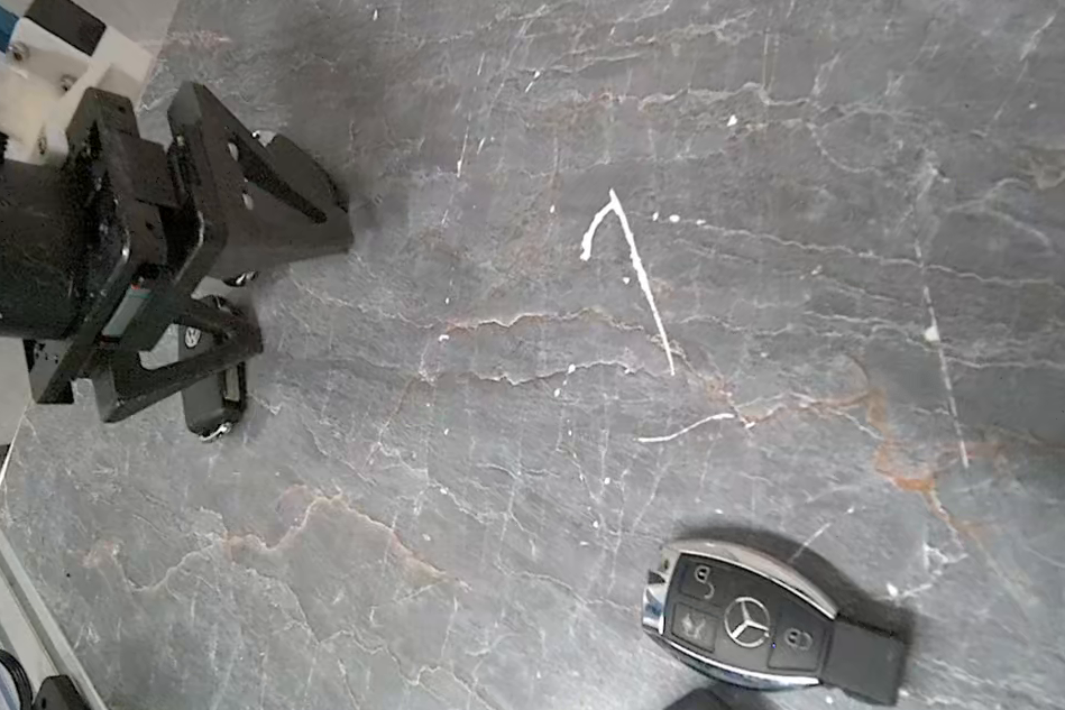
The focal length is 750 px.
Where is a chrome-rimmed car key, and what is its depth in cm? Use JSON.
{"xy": [737, 612], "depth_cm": 21.7}
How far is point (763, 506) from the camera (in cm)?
23.2
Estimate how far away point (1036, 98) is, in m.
0.205
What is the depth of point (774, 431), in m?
0.233
